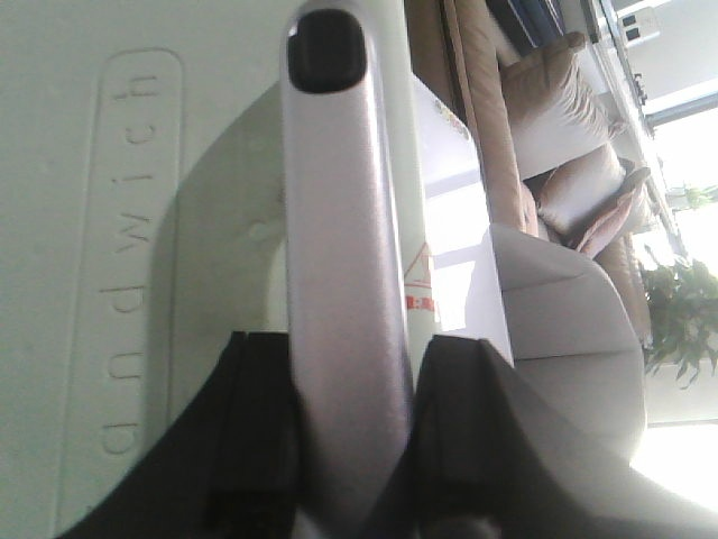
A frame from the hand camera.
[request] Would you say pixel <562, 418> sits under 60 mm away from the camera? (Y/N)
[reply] N
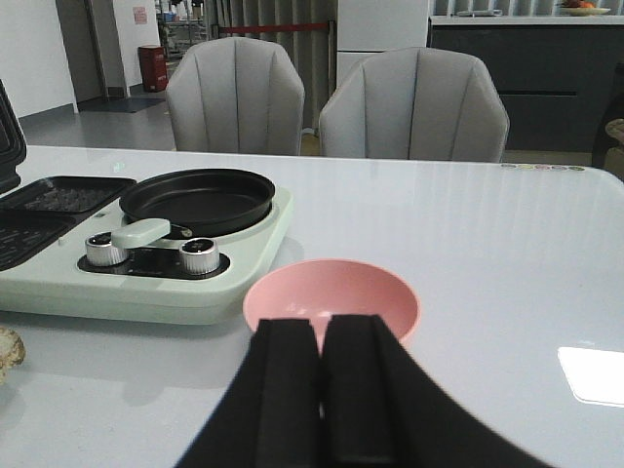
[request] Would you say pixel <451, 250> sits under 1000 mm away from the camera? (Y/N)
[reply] Y
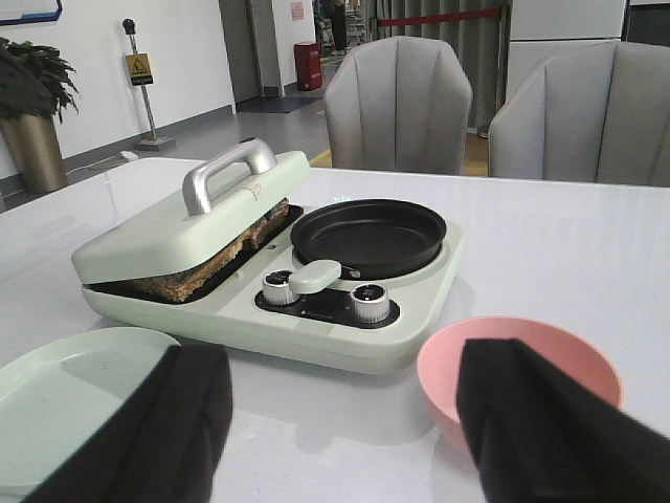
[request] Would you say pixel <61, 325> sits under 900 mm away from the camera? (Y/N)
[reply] Y
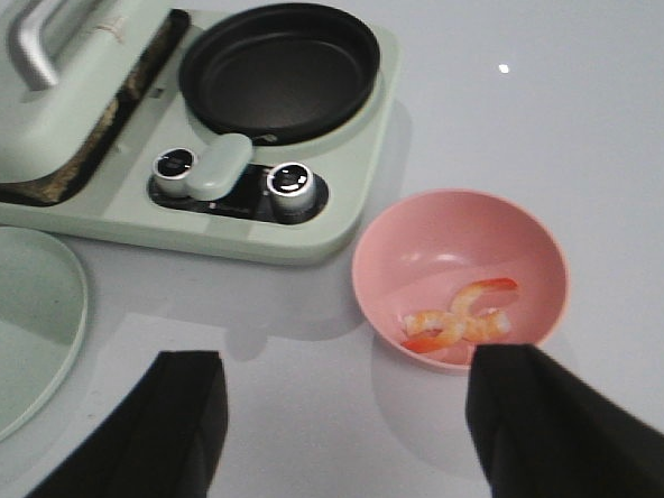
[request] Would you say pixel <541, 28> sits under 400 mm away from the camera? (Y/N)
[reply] N
